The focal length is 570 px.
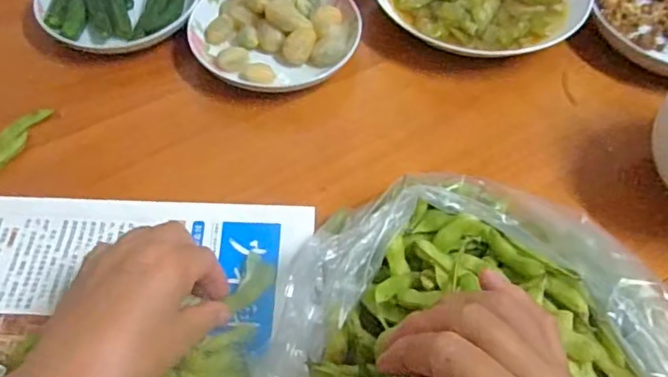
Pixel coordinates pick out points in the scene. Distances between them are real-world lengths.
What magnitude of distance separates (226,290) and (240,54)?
22.8 centimetres

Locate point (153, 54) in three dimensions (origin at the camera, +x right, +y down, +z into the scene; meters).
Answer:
(-0.169, -0.125, 0.532)

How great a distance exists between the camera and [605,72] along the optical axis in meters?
0.52

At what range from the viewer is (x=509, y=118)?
51.0cm

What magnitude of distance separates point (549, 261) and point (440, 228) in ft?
0.23

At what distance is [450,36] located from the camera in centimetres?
52.8

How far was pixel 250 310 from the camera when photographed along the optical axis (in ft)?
1.28

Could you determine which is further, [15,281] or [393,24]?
[393,24]

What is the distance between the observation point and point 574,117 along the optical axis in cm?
50.5

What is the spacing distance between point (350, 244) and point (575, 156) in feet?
0.77

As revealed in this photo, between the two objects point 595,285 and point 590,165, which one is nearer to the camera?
point 595,285

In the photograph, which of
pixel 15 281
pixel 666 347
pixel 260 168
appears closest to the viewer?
pixel 666 347

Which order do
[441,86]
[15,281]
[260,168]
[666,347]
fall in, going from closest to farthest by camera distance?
[666,347], [15,281], [260,168], [441,86]

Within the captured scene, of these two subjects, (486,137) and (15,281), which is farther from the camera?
(486,137)

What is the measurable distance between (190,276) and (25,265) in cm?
16.0

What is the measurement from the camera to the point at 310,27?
20.31 inches

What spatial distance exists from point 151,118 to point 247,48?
10.8 centimetres

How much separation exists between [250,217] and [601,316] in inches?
9.50

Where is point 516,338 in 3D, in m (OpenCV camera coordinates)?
(0.080, 0.066, 0.251)

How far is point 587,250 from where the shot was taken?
366 mm

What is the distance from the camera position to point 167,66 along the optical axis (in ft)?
1.71

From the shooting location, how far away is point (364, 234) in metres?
0.37

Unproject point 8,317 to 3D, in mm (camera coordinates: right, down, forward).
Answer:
(-220, 87, 380)
